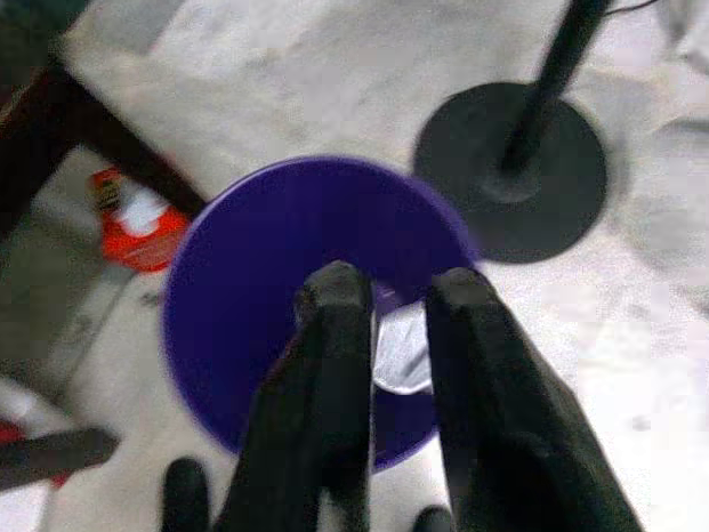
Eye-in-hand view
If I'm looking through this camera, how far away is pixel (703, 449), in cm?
57 centimetres, roughly.
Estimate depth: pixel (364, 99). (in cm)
About 72 centimetres.
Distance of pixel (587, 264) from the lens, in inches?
Somewhere near 25 inches.
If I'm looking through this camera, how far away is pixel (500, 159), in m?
Maybe 0.65 metres.
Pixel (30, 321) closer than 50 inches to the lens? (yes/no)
Yes.
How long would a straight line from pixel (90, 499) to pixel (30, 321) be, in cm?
~29 centimetres
